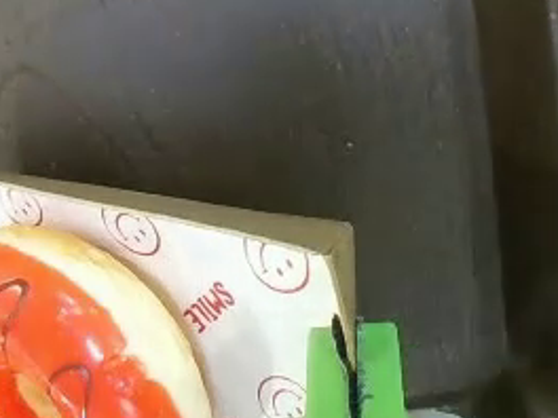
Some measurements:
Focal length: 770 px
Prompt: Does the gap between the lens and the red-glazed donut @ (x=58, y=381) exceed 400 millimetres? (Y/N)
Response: N

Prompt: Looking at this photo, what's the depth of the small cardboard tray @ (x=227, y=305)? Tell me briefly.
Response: Close to 166 millimetres.

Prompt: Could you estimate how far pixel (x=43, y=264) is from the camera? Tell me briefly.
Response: Looks like 176 millimetres.

